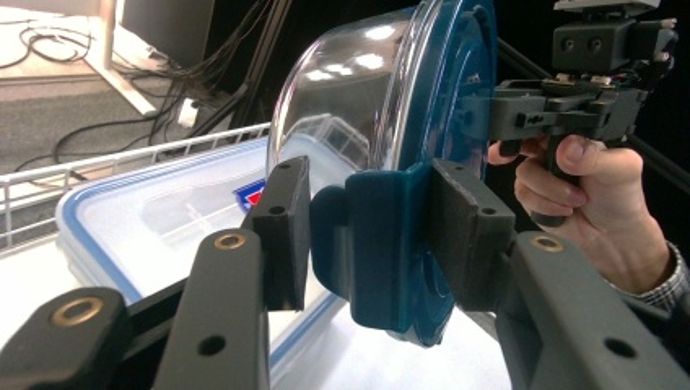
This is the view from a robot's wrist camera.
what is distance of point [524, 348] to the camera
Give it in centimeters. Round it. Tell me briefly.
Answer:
In this image, the depth of point [524, 348] is roughly 7 centimeters.
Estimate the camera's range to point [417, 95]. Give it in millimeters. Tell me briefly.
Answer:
The distance from the camera to point [417, 95] is 105 millimeters.
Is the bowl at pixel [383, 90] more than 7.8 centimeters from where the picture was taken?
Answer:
Yes
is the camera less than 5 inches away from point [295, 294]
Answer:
Yes
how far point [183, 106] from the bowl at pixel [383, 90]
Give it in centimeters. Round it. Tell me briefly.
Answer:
The straight-line distance between point [183, 106] and the bowl at pixel [383, 90] is 194 centimeters.
